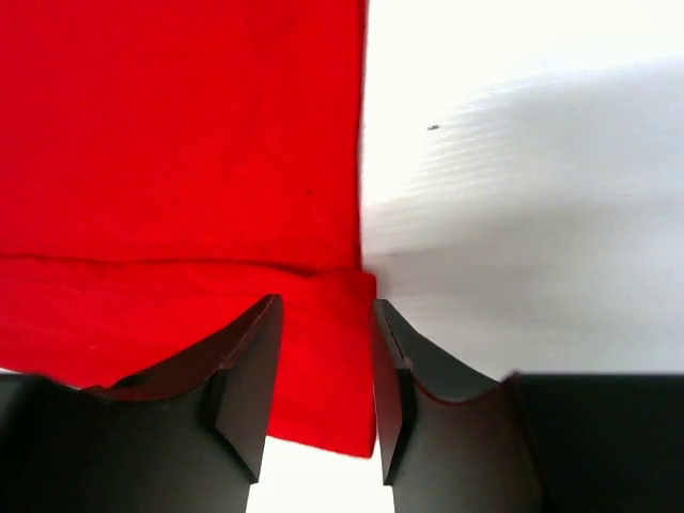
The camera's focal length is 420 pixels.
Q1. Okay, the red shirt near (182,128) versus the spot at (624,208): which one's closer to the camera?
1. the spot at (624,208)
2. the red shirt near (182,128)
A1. 1

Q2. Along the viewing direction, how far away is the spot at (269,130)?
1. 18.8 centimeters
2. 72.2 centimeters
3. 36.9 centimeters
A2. 1

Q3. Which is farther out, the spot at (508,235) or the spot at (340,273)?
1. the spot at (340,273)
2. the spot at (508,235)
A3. 1

